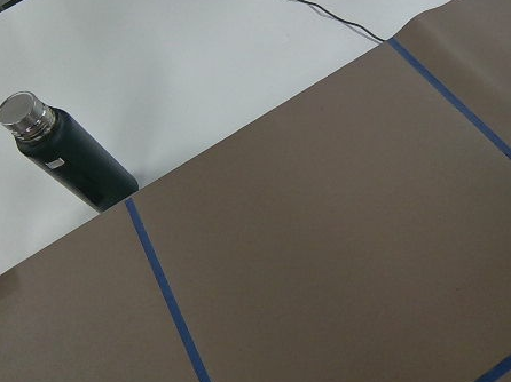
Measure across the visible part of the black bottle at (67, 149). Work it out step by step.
Physical size ≈ 6.6 cm
Edges: (46, 171), (85, 131)
Size in the image = sqrt((85 - 46)^2 + (171 - 131)^2) = 56 px
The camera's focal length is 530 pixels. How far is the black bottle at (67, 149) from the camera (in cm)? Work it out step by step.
Distance = focal length * physical size / size in the image = 530 * 6.6 / 56 = 62.5 cm
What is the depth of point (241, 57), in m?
0.90
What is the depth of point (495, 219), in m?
0.56
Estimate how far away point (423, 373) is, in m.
0.49
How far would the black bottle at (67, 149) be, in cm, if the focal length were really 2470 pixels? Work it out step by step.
Distance = focal length * physical size / size in the image = 2470 * 6.6 / 56 = 291.1 cm
